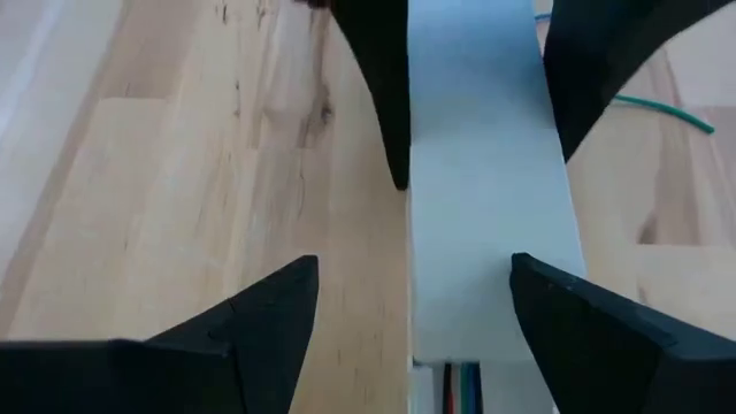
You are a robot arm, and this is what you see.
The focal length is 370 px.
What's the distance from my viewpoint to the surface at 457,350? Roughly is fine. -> Approximately 9 centimetres.
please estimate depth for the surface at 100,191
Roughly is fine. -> Approximately 16 centimetres.
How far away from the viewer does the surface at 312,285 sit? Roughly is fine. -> Approximately 10 centimetres.
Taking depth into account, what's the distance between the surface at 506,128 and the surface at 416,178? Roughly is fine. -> Approximately 3 centimetres.
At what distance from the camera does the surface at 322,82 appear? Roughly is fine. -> Approximately 17 centimetres.
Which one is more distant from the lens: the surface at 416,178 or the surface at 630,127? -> The surface at 630,127.
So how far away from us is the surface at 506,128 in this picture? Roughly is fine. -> Approximately 12 centimetres.
